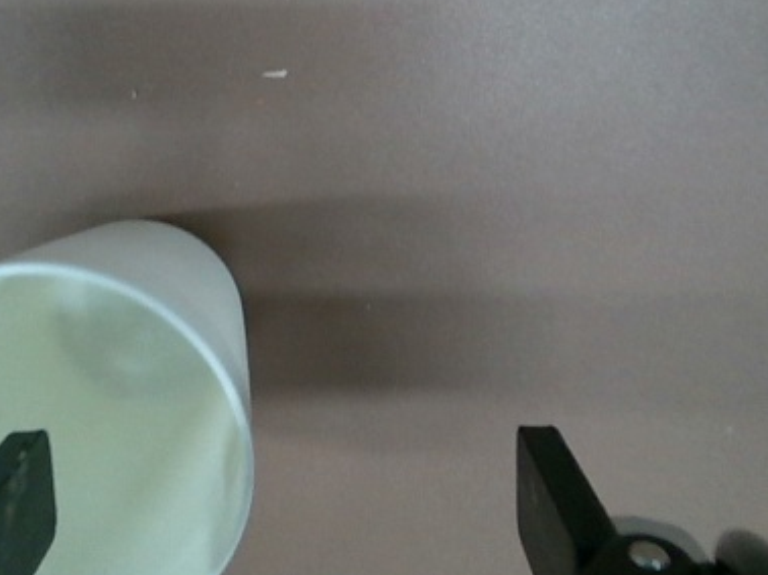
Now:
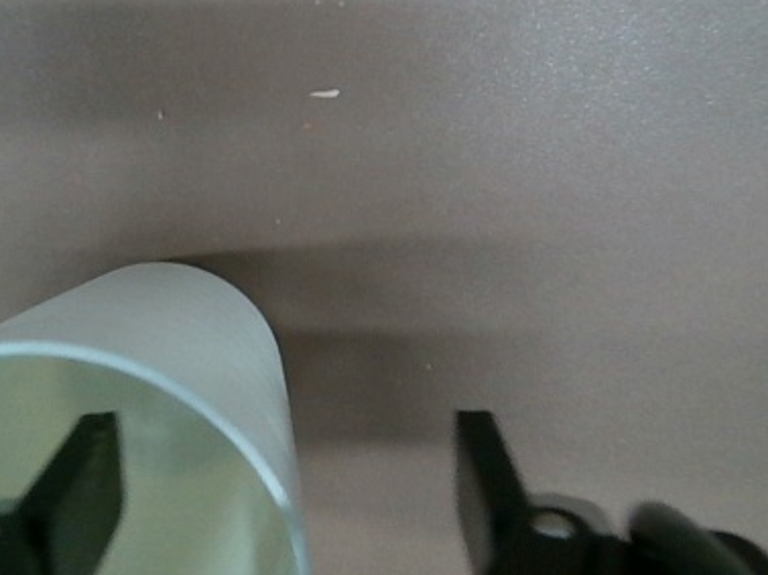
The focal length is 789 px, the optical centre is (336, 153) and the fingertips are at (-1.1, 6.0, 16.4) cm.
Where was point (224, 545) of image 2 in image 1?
[197, 454]
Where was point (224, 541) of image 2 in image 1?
[197, 451]
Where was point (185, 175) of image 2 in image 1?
[156, 145]
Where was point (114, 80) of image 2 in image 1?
[94, 64]
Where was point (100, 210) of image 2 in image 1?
[83, 176]
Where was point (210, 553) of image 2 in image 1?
[188, 455]
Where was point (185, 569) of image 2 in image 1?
[163, 472]
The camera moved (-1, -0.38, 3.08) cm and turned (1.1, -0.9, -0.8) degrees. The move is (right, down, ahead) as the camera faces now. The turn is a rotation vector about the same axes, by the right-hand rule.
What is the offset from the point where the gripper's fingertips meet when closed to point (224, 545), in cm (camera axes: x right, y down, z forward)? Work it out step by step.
In image 1: (197, 454)
Lens distortion: small
Corrected for the turn = (197, 454) rotated by (-1.1, 0.9, 0.8) degrees = (204, 469)
Parallax in y = 469 - 545 = -76 px
Pixels from centre = 469 - 153 = 316 px
Depth = (focal length * move down - pixels from centre * move ahead) / parallax = (789 * (-0.38) - 316 * 3.08) / (-76) = (-299.82 - 973.28) / (-76) = -1273.1 / (-76) = 16.8 cm
Right of the camera = (x - centre x) * depth / focal length = (224 - 336) * 16.8 / 789 = -2.4 cm
Down from the camera = (y - centre y) * depth / focal length = (545 - 153) * 16.8 / 789 = 8.3 cm
Offset = (right, down, depth) - fingertips = (-2.4, 8.3, 16.8) - (-1.1, 6.0, 16.4) = (-1.3, 2.3, 0.4) cm
Between the fingers? no
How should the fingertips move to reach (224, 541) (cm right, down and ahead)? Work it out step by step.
In image 1: (197, 451)
Lens distortion: small
Corrected for the turn = (197, 451) rotated by (-1.1, 0.9, 0.8) degrees = (204, 466)
Parallax in y = 466 - 541 = -75 px
Pixels from centre = 466 - 153 = 313 px
Depth = (focal length * move down - pixels from centre * move ahead) / parallax = (789 * (-0.38) - 313 * 3.08) / (-75) = (-299.82 - 964.04) / (-75) = -1263.86 / (-75) = 16.9 cm
Right of the camera = (x - centre x) * depth / focal length = (224 - 336) * 16.9 / 789 = -2.4 cm
Down from the camera = (y - centre y) * depth / focal length = (541 - 153) * 16.9 / 789 = 8.3 cm
Offset = (right, down, depth) - fingertips = (-2.4, 8.3, 16.9) - (-1.1, 6.0, 16.4) = (-1.3, 2.3, 0.5) cm
Between the fingers? no
